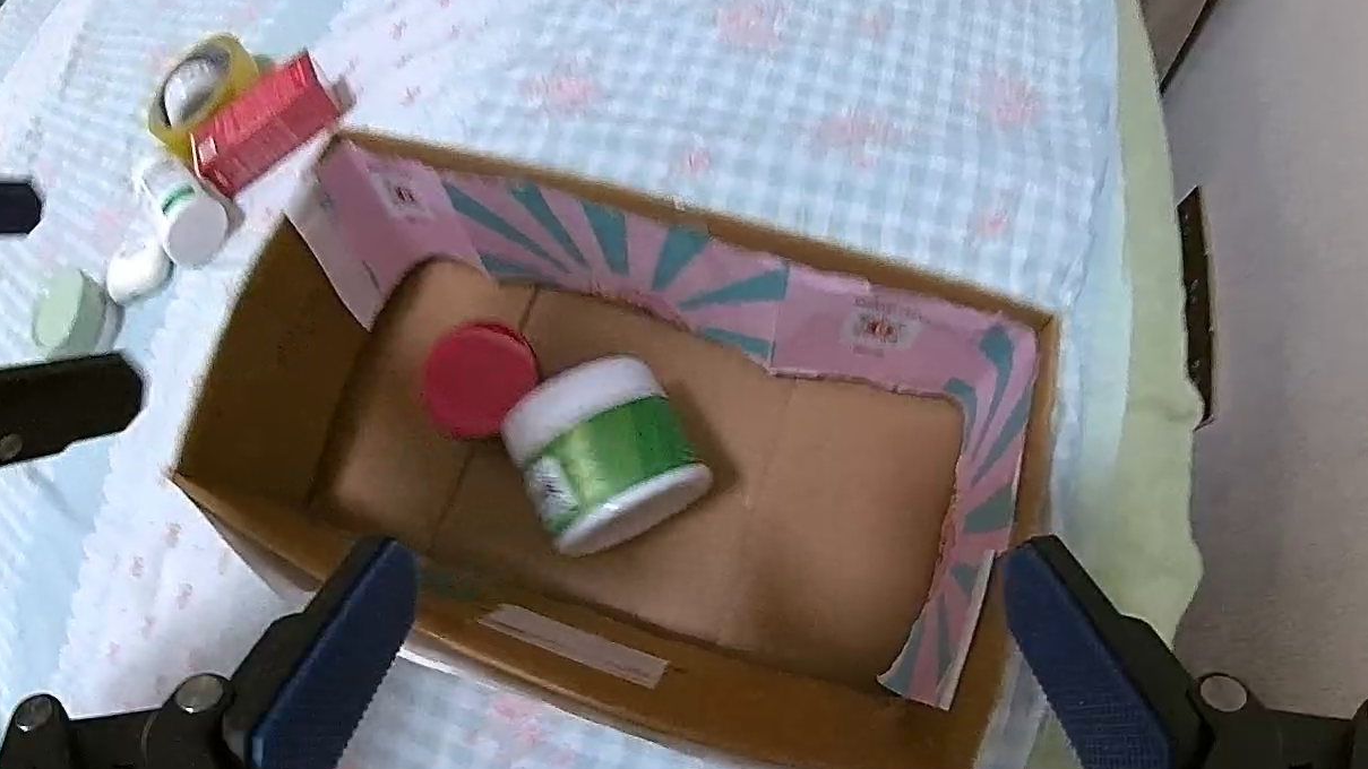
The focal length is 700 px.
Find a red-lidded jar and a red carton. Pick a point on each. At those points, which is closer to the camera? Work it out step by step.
Red-lidded jar: pixel (478, 378), depth: about 29.0 cm
Red carton: pixel (265, 128), depth: about 37.3 cm
Depths: 29.0 < 37.3
Closer: red-lidded jar
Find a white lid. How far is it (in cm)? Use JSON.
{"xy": [579, 397], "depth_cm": 25.8}
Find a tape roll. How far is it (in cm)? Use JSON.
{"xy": [195, 86], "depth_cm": 37.9}
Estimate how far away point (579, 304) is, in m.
0.340
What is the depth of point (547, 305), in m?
0.341
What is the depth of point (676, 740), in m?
0.185
